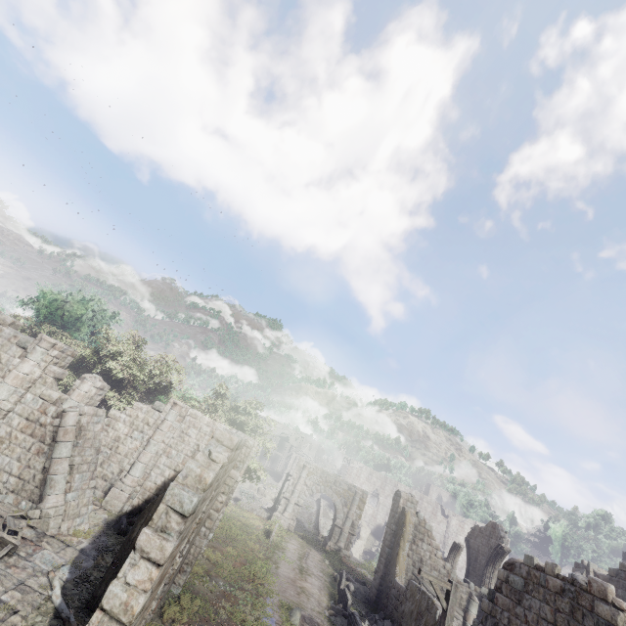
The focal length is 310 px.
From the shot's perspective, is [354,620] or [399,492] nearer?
[354,620]

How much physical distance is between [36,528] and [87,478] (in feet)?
6.93

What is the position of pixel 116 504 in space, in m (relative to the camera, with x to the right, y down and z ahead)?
(-10.23, 9.98, 16.33)

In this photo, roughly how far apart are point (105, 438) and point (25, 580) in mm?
9588

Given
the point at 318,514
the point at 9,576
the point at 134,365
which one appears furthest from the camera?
the point at 318,514

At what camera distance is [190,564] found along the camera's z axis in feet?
40.1

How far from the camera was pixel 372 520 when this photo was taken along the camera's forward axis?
5697 cm

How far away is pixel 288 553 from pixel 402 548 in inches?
313

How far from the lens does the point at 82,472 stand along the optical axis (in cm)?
1325

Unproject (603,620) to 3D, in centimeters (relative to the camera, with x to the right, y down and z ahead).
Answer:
(794, 839, 854)

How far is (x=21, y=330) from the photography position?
24688mm

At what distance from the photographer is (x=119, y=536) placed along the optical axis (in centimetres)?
1399

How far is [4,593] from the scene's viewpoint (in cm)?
838

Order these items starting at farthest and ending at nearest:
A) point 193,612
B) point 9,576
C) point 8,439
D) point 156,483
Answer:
point 156,483
point 8,439
point 193,612
point 9,576

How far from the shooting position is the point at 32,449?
520 inches

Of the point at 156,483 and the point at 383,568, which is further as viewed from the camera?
the point at 383,568

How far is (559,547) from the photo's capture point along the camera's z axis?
65.7 m

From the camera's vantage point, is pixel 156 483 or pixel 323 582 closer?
pixel 156 483

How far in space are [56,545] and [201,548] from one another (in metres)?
5.03

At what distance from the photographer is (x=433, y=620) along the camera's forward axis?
14562 millimetres

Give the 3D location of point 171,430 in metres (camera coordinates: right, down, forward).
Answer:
(-8.33, 6.95, 18.45)

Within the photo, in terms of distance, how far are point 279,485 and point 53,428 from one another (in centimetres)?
5190

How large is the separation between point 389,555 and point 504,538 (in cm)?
1181
